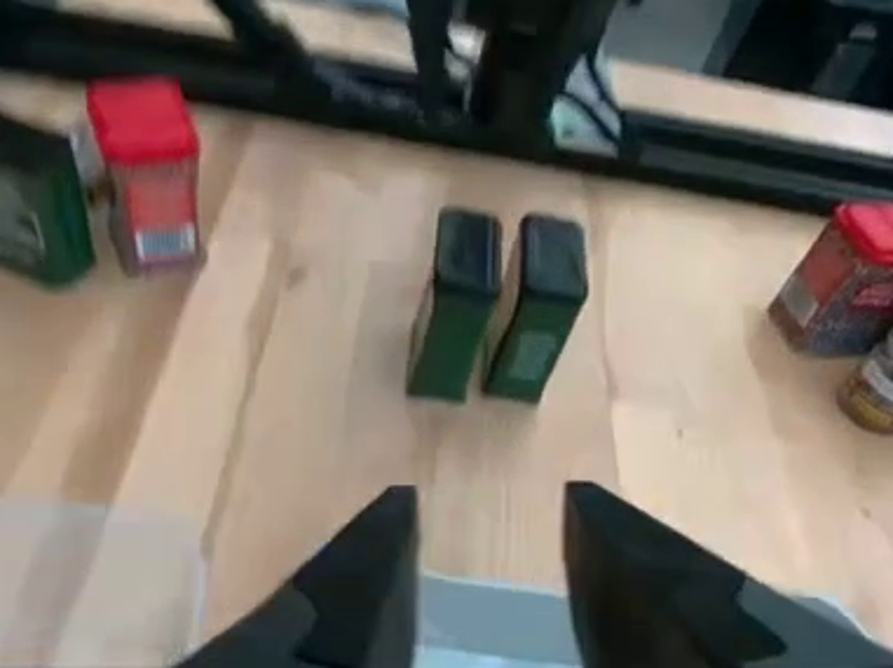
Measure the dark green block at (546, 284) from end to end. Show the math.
Actual size ≈ 9.2 cm
Endpoints: (519, 399), (562, 221)
Size in the image = √((562 - 519)² + (399 - 221)²) = 183 px
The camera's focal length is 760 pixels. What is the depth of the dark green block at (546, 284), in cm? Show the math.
Distance from the camera = focal length · actual size / size in the image = 760 · 9.2 / 183 = 38.2 cm
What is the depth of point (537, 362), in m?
0.37
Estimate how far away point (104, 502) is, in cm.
33.0
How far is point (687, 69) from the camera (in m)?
2.60
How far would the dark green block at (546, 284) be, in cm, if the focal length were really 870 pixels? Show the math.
Distance from the camera = focal length · actual size / size in the image = 870 · 9.2 / 183 = 43.7 cm
